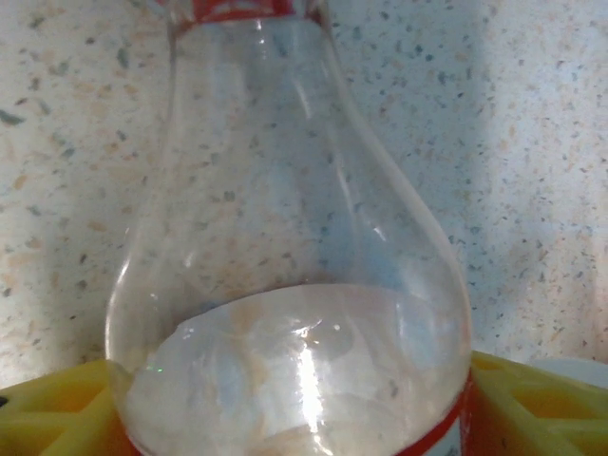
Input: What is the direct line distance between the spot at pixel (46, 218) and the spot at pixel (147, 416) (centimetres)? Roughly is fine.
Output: Roughly 5cm.
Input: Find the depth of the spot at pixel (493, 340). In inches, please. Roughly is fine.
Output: 6in or so.
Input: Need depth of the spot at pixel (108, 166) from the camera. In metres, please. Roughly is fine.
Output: It's roughly 0.08m from the lens.
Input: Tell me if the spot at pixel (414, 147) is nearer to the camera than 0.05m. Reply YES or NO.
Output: NO.
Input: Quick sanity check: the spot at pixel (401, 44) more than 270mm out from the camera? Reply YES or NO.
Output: NO.
